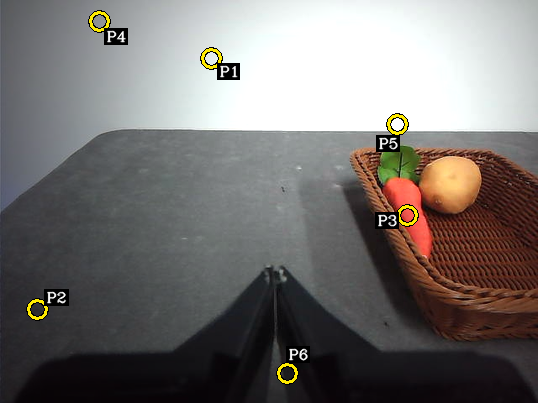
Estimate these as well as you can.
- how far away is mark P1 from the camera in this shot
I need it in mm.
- 689 mm
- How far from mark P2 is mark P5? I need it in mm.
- 677 mm
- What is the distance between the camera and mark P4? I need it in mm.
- 651 mm
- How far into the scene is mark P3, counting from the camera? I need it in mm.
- 382 mm
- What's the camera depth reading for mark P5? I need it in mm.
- 765 mm
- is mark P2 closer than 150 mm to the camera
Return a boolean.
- false
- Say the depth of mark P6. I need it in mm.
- 103 mm
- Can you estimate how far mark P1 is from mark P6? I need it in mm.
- 671 mm
